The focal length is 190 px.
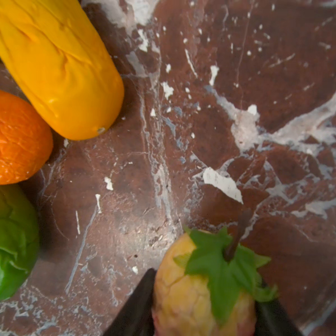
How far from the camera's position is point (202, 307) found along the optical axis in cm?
6.3

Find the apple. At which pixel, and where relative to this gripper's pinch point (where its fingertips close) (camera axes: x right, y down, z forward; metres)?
[184,299], offset (-0.009, -0.008, -0.028)

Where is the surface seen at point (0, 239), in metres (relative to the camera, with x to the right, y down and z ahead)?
(-0.093, 0.038, 0.126)

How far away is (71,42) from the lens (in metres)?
0.096

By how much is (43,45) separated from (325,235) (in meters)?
0.160

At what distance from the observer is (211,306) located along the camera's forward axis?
62 mm

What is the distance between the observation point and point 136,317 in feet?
0.219

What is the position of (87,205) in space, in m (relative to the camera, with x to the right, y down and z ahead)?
(-0.053, 0.024, 0.140)

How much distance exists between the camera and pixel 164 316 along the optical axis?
0.223ft

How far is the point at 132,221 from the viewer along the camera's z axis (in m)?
0.128

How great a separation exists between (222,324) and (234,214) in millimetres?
54

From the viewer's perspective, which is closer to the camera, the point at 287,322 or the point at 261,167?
the point at 287,322

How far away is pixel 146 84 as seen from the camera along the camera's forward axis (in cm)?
12.0

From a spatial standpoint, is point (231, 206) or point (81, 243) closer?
point (231, 206)

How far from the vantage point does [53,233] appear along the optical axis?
0.151 meters

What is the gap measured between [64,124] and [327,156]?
133mm

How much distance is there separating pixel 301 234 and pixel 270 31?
0.104 meters

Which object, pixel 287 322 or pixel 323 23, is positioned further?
pixel 323 23
